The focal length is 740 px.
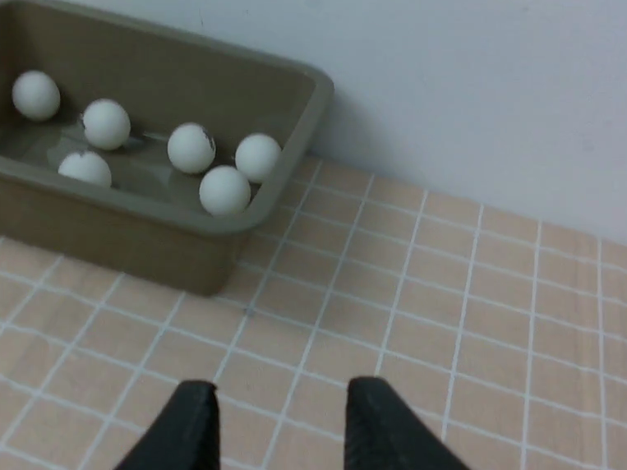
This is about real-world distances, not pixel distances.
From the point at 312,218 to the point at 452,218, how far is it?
0.391 ft

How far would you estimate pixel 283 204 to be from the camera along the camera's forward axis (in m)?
0.62

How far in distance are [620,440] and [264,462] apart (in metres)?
0.23

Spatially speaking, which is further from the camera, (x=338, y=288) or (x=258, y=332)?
(x=338, y=288)

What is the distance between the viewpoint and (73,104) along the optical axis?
669mm

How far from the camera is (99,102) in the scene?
62.0 centimetres

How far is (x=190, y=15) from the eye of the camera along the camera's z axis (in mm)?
636

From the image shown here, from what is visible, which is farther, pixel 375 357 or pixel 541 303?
pixel 541 303

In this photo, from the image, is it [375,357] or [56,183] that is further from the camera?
[375,357]

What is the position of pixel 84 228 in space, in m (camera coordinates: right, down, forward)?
(-0.157, -0.004, 0.500)

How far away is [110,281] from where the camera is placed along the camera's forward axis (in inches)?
20.71

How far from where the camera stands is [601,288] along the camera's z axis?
591 millimetres

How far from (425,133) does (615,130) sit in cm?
14.4

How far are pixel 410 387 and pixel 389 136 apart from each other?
0.792ft

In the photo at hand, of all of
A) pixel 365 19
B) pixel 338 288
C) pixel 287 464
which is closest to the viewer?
pixel 287 464

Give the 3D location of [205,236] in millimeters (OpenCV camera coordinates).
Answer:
(-65, 1, 445)

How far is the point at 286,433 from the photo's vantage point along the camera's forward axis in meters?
0.45

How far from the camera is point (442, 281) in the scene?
0.57 m

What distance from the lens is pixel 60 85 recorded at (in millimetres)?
664

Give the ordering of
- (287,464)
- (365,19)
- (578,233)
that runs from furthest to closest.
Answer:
(578,233) > (365,19) > (287,464)

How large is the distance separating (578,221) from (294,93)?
0.854 ft

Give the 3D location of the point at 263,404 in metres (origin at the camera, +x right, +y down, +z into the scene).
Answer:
(-0.031, 0.106, 0.464)

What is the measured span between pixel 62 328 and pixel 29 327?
22mm
